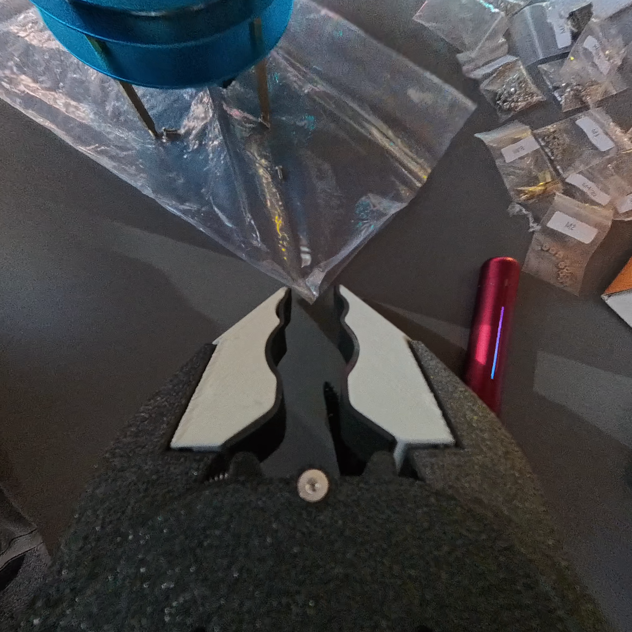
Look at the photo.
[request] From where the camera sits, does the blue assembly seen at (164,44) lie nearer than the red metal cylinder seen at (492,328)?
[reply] Yes
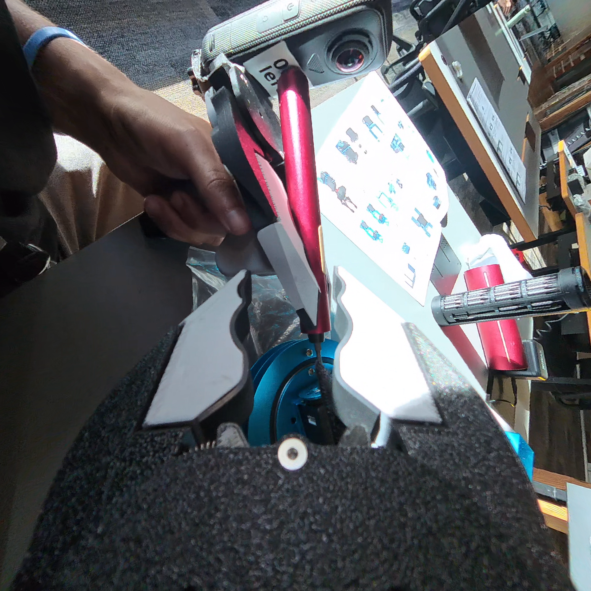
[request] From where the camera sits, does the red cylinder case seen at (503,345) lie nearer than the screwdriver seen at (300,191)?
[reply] No
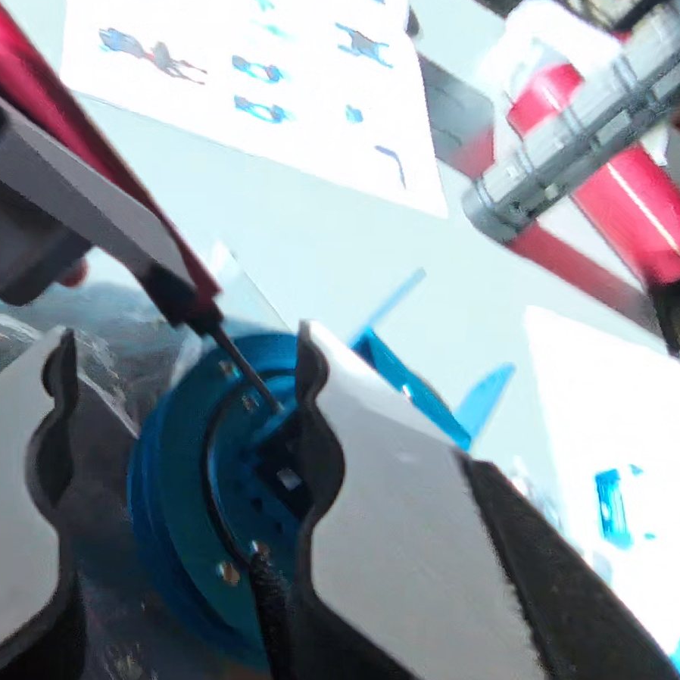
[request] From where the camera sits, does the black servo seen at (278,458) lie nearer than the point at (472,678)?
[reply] No
